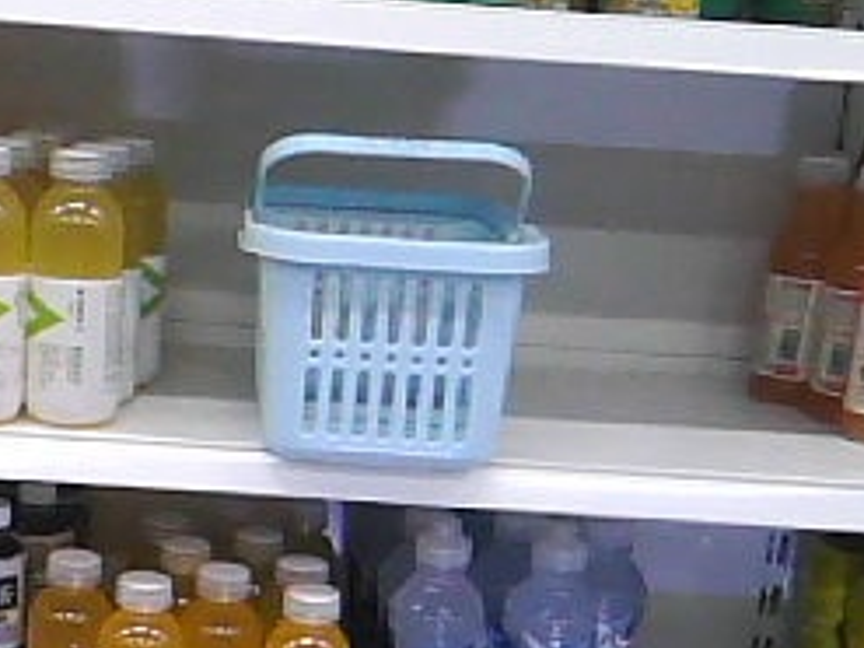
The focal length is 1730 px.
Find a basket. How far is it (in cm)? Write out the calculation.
Position in the image: (390, 309)
Edges: (257, 296), (522, 310)
Span in pixels = sqrt((522 - 257)^2 + (310 - 296)^2) = 265 px
Physical span ≈ 16.8 cm
Distance = focal length * physical span / span in pixels = 1730 * 16.8 / 265 = 109.7 cm
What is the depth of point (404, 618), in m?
1.262
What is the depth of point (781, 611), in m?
1.539
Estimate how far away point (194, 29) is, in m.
1.064
